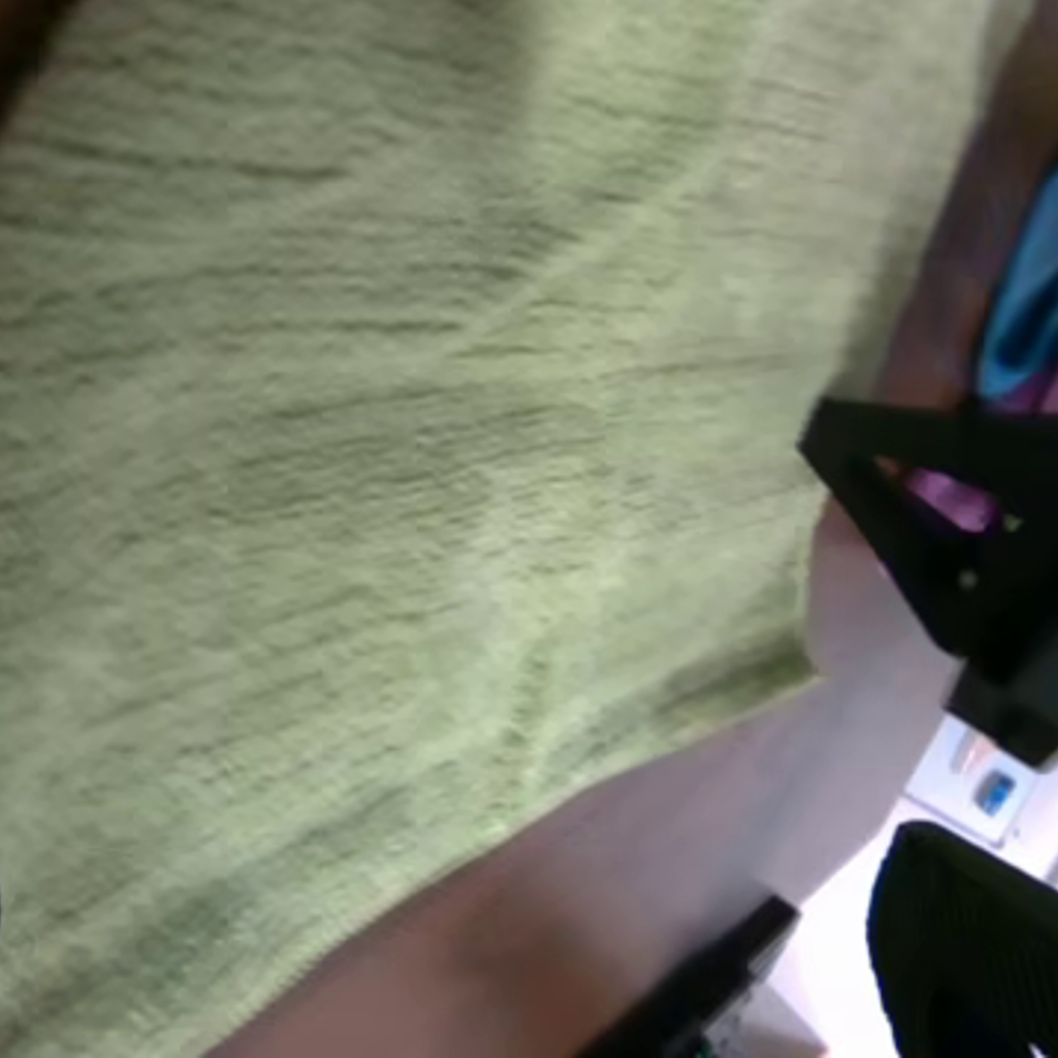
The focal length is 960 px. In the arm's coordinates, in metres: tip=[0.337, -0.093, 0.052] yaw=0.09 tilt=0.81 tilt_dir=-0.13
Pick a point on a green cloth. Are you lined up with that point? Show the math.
Green cloth: at (412, 273)
Going straight down, the gripper lands at: (88, 585)
Gap right in the picture ≈ 0.060 m
Gap up in the picture ≈ 0.029 m
Picture right, in the arm's axes = (cos(yaw), sin(yaw)) = (cos(0.09), sin(0.09)) = (0.996, 0.090)
Picture up, in the arm's axes = (-sin(yaw), cos(yaw)) = (-0.090, 0.996)
Move = gap right × picture right + gap up × picture up = 0.060 × (0.996, 0.090) + 0.029 × (-0.090, 0.996) = (0.057, 0.034) m
Target = tip + move = (0.337, -0.093) + (0.057, 0.034) = (0.394, -0.059) m
Distance to move = √(0.057² + 0.034²) = 0.066 m
Lined up (within 0.02 m)? 0.066 ≥ 0.02, so no
